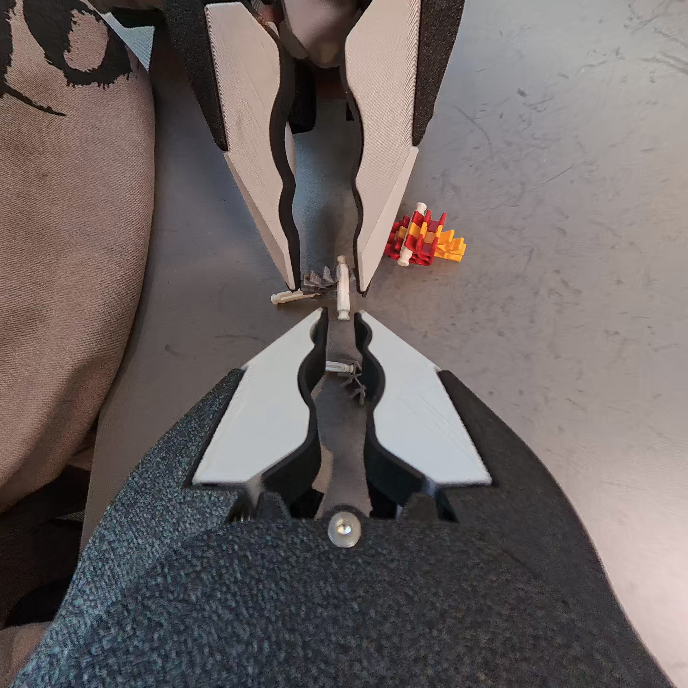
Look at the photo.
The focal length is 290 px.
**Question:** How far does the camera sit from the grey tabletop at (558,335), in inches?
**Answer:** 5.7 in.

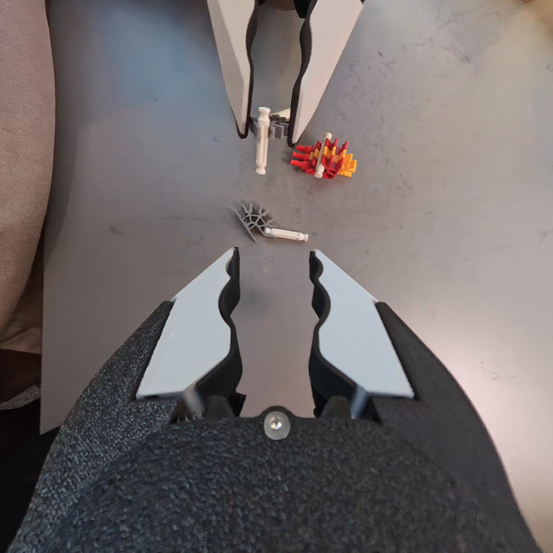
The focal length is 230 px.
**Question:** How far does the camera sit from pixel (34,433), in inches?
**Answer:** 6.6 in.

